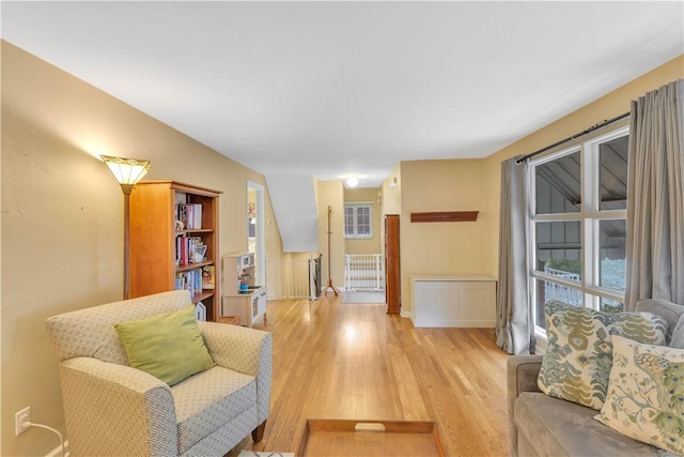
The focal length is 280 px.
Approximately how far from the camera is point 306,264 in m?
6.41

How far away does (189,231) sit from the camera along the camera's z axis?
103 inches

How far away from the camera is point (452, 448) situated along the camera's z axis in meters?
1.80

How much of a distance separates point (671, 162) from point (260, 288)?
14.1 ft

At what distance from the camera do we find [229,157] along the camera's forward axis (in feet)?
13.5

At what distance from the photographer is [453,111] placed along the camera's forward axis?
2557 millimetres

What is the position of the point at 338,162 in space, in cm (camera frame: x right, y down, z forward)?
(-6, -105, 451)

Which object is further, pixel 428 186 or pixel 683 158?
pixel 428 186

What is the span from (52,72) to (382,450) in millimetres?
2859

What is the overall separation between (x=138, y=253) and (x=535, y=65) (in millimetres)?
3151

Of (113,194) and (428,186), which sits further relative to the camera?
(428,186)

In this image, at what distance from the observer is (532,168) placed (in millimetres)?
3348

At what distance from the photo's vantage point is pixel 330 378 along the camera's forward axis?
2.66 m

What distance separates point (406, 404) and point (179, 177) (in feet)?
9.95

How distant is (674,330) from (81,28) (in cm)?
334

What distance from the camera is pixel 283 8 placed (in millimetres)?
1321

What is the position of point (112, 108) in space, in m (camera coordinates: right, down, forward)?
(-1.76, -0.92, 2.18)

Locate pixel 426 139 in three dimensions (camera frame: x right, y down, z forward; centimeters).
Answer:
(101, -106, 338)

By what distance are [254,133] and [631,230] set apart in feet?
10.6

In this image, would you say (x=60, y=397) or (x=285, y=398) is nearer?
(x=60, y=397)

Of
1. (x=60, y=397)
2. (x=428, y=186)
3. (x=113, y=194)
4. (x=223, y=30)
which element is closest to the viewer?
(x=223, y=30)

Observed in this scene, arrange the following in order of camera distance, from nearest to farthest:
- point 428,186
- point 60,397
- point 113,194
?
point 60,397
point 113,194
point 428,186

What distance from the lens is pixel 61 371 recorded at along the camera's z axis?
150 cm
